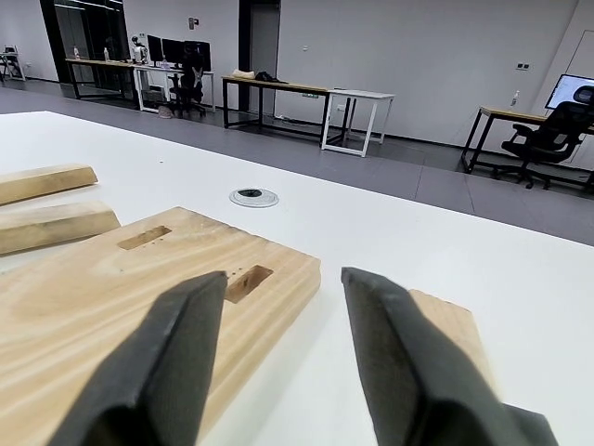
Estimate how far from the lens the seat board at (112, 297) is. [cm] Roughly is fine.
14 centimeters.
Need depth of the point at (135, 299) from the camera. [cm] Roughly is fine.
14 centimeters.
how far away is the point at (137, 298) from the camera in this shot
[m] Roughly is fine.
0.14 meters.
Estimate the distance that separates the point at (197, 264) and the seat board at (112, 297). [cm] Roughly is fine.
4 centimeters.
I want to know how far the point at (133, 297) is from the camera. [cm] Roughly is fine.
14 centimeters.
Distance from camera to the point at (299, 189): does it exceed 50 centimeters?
No.
